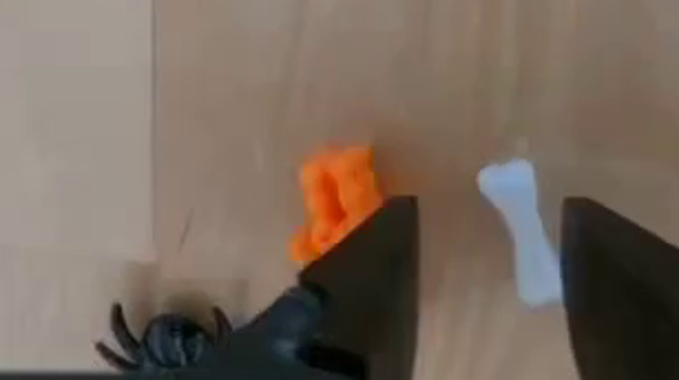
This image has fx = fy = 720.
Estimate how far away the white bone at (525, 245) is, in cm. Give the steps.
True size ≈ 2.2 cm
Opposite edges: (503, 165), (541, 303)
Apparent size = sqrt((541 - 503)^2 + (303 - 165)^2) = 143 px
Depth = focal length * true size / apparent size = 720 * 2.2 / 143 = 11.1 cm
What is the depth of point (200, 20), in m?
0.104
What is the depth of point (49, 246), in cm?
11.0
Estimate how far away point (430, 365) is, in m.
0.109
